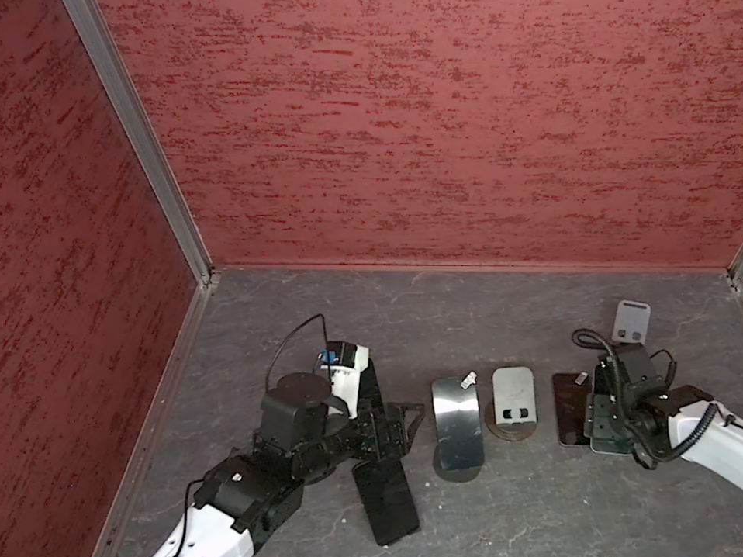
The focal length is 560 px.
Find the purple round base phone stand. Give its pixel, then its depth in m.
(631, 325), 1.039 m
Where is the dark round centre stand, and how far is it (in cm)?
(461, 463), 88.5 cm
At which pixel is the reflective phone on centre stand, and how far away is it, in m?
(459, 455), 0.889 m
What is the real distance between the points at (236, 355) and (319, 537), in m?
0.405
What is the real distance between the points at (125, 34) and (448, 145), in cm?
54.3
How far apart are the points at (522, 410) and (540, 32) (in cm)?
60.1
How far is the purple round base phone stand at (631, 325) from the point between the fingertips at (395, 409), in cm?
50.2
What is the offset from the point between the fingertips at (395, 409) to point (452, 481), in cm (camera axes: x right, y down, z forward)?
7.9, 14.1, 15.2
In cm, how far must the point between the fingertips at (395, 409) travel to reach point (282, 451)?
22.5
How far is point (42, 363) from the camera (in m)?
0.776
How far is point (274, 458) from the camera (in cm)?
57.9
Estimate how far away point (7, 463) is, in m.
0.711
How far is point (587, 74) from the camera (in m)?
0.916
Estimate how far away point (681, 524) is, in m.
0.890
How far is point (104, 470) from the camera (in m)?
0.924
